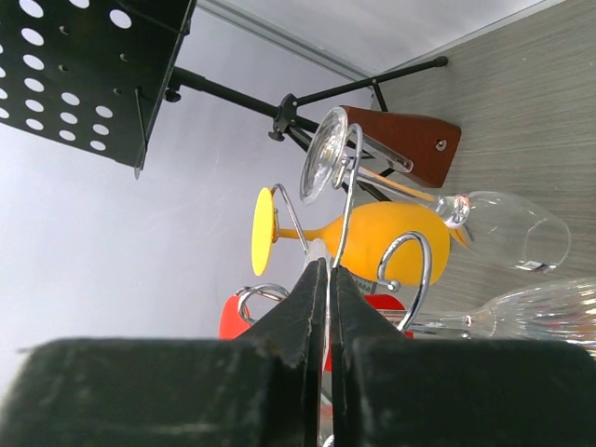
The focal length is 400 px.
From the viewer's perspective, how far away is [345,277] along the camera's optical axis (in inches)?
4.84

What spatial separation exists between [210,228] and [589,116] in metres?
0.725

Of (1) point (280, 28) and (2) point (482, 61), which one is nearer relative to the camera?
(2) point (482, 61)

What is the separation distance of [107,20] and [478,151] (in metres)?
0.519

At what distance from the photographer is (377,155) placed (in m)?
0.642

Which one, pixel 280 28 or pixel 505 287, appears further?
pixel 280 28

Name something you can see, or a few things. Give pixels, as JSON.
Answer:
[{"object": "ribbed clear wine glass", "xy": [590, 327]}]

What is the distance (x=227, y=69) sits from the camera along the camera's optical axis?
35.33 inches

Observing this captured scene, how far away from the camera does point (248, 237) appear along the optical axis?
0.945m

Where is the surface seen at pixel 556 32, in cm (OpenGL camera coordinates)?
(35.3, 26.2, -51.5)

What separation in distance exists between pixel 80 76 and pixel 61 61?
2.5 centimetres

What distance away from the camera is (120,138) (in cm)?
64.7

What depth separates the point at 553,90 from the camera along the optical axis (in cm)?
49.7

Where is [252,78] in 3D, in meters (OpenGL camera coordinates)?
(-0.099, 0.325, -0.918)

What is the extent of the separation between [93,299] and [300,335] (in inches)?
34.55

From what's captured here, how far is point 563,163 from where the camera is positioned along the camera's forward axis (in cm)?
46.0

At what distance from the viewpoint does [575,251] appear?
422 millimetres

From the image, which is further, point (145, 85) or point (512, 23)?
point (512, 23)
